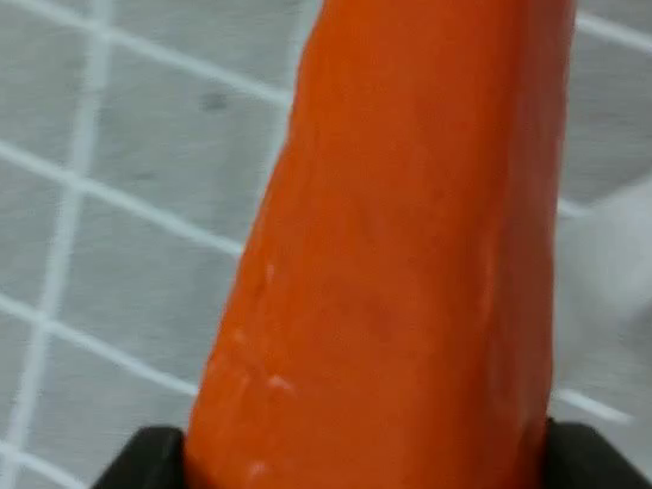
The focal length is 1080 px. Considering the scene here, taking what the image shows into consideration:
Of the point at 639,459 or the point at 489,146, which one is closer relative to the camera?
the point at 489,146

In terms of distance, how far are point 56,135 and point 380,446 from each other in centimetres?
22.0

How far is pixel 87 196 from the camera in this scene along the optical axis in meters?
0.291

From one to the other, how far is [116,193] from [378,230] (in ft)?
0.680

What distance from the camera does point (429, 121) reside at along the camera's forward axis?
92 millimetres

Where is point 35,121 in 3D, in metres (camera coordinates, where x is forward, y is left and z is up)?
(0.288, 0.078, 0.033)

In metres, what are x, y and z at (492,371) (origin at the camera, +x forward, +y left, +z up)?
(0.092, -0.014, -0.011)

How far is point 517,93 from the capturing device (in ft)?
0.311

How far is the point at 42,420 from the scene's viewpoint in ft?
1.026

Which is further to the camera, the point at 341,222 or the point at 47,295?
the point at 47,295

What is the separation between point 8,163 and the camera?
0.964 ft

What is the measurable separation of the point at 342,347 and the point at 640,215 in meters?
0.176

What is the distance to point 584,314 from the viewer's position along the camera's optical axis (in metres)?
0.261

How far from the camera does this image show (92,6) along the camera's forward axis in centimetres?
27.7

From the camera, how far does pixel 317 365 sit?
8.9 cm

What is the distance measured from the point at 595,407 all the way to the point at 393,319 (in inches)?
7.75

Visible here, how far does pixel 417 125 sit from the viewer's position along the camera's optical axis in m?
0.092

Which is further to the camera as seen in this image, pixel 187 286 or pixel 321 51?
pixel 187 286

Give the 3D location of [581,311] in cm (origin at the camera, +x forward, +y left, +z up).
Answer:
(26.1, -6.1, -1.6)

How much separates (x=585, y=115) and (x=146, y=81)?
0.111 meters
